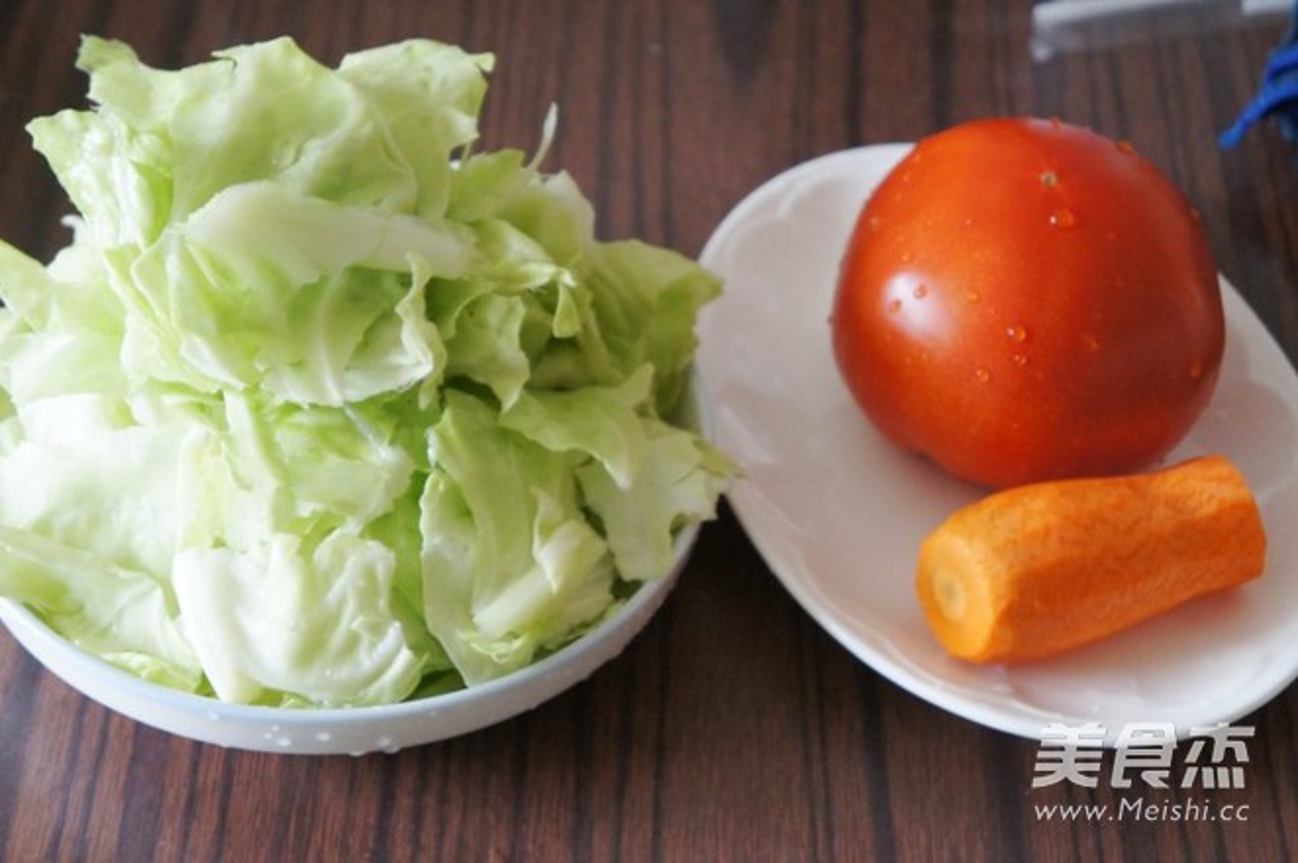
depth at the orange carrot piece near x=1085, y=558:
43.4 cm
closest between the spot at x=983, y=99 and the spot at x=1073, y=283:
the spot at x=1073, y=283
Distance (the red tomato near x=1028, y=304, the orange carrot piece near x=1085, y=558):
5.4 cm
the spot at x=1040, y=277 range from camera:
44.3 cm
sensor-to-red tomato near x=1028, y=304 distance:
44.3 cm
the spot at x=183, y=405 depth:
40.1 cm
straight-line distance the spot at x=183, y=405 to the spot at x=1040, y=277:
17.6 cm
